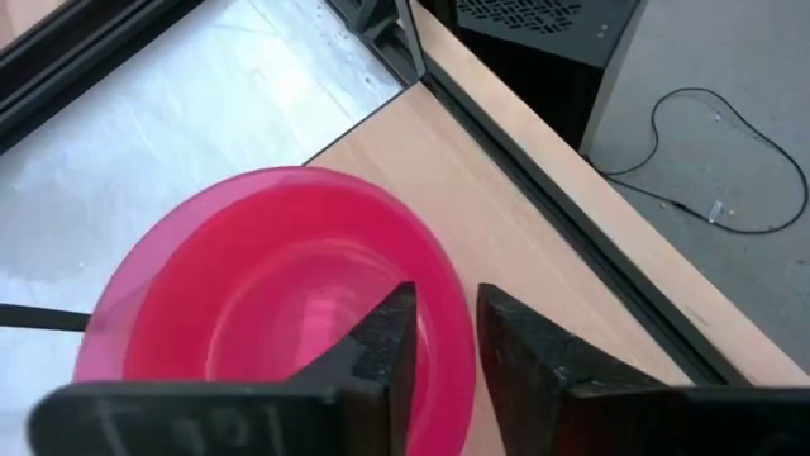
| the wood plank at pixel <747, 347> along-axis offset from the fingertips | 4.4cm |
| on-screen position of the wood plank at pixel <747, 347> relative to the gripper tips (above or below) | Below |
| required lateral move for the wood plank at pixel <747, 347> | Right |
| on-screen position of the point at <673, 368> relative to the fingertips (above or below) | Below |
